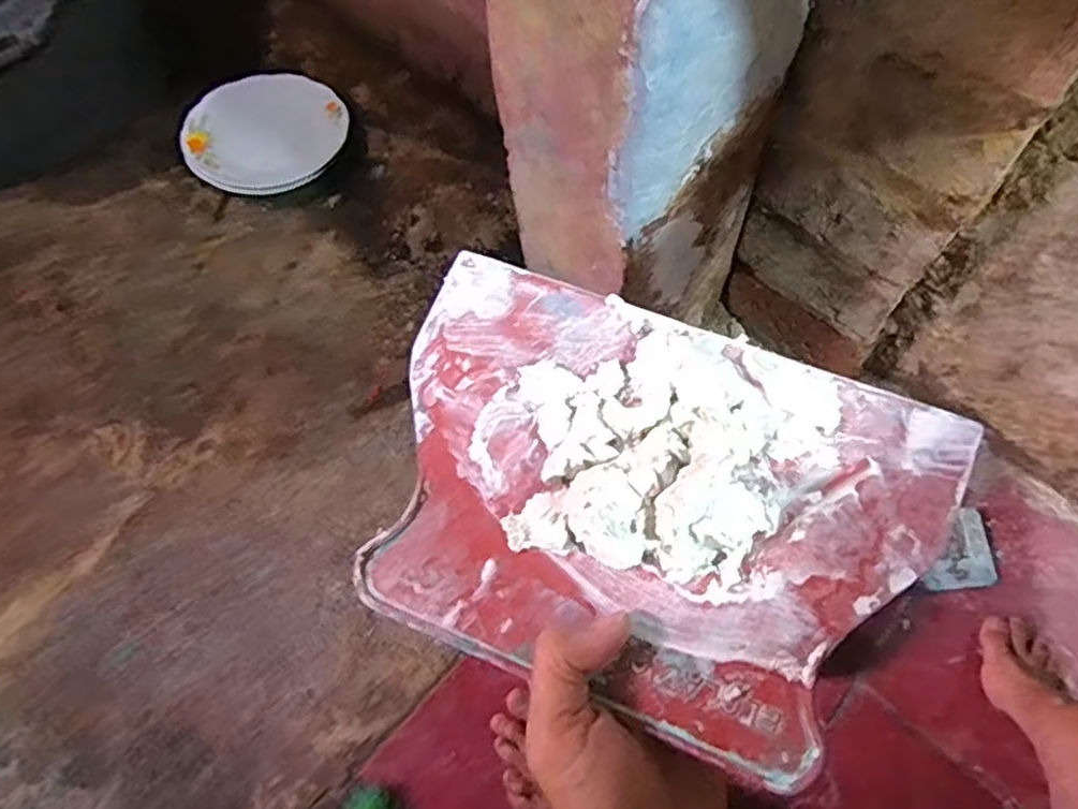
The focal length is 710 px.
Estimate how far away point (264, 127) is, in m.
0.994
